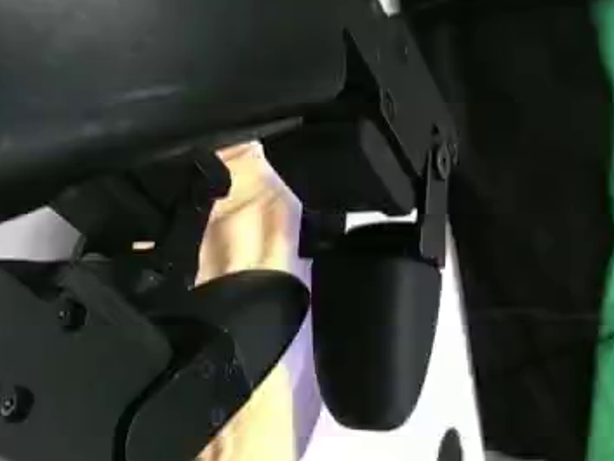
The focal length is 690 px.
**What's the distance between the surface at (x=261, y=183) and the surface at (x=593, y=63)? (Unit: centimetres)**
It comes to 57.9 cm.

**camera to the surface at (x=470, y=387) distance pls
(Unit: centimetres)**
The depth is 67.2 cm.

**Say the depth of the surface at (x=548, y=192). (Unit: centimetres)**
Roughly 85.8 cm.

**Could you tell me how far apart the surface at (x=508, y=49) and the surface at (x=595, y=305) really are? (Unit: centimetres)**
My estimate is 34.6 cm.

